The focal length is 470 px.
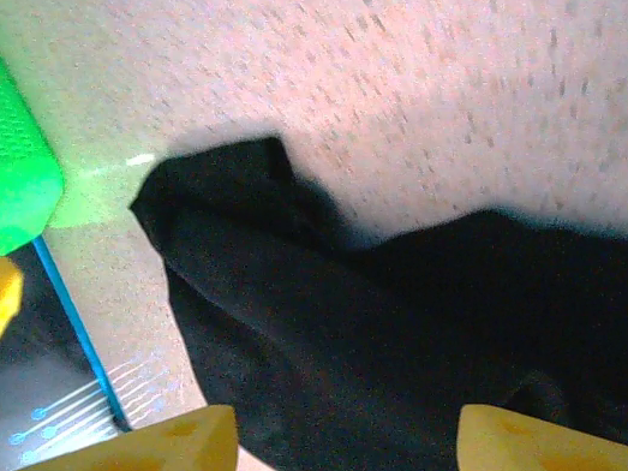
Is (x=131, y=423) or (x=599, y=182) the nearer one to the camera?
(x=599, y=182)

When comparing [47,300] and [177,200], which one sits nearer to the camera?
[177,200]

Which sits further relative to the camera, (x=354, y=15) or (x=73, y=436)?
(x=73, y=436)

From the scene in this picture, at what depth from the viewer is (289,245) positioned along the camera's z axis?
0.227 meters

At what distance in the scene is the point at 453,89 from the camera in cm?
16.8

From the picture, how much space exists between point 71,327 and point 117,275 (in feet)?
1.179

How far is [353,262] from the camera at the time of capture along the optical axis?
234 mm

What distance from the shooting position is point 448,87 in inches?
6.65

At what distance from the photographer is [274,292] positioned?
0.717 ft

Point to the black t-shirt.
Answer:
[435, 321]

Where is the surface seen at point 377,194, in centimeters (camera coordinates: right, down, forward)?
(2.9, -1.8, 21.1)

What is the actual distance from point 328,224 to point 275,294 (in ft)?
0.156

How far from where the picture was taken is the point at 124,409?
72.4cm

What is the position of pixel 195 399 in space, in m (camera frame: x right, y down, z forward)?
(-0.122, 0.169, 0.484)

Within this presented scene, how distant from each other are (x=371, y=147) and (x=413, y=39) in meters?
0.047

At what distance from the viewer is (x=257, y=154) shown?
0.240 metres

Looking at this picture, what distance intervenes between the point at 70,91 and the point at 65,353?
53.1 cm

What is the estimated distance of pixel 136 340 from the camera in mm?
544
